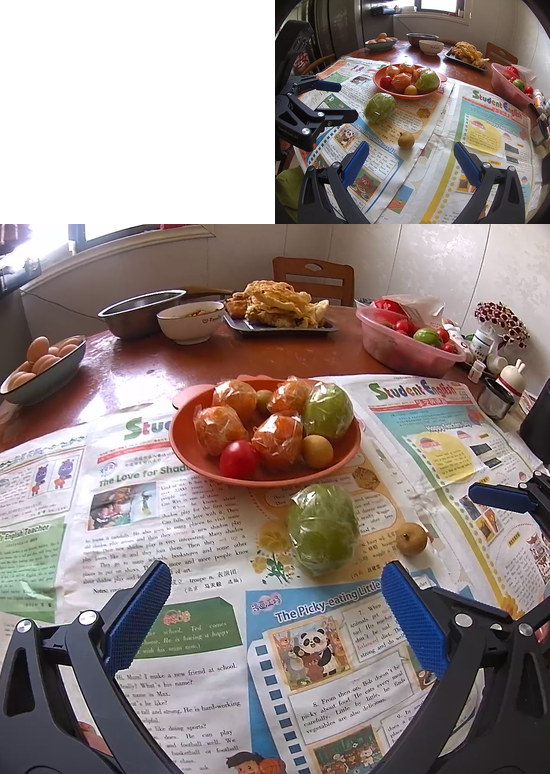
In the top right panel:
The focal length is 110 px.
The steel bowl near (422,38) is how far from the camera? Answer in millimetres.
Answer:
431
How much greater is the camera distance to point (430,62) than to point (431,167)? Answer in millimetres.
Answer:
229
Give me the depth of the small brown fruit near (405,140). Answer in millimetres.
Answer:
134
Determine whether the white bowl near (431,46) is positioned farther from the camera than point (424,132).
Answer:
yes
